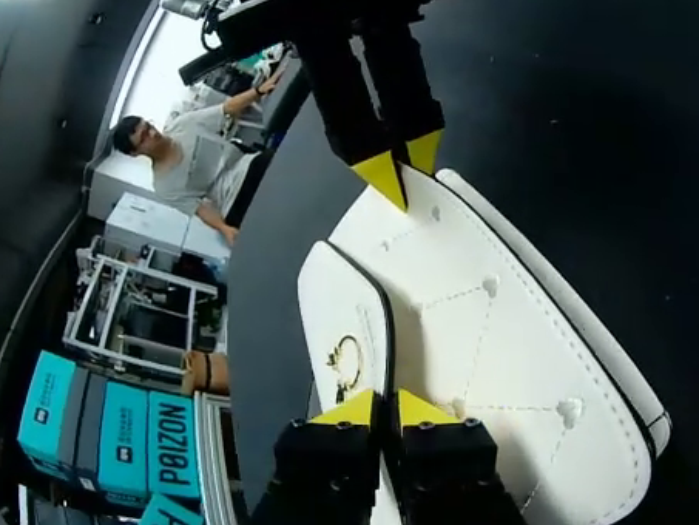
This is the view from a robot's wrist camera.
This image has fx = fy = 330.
(1) Is it point (394, 409) or point (124, 417) that's farther from the camera?
Solution: point (124, 417)
(2) Which of point (184, 394) and point (142, 286) is at the greater distance from the camera?
Solution: point (142, 286)
(3) quick q: point (534, 70) farther from cam than point (212, 275)?
Solution: no
(4) From where this photo was taken, how far away is point (182, 108)?
Solution: about 3.976 metres
(5) What's the distance between point (182, 108) and point (212, 275)?
Solution: about 2.576 metres
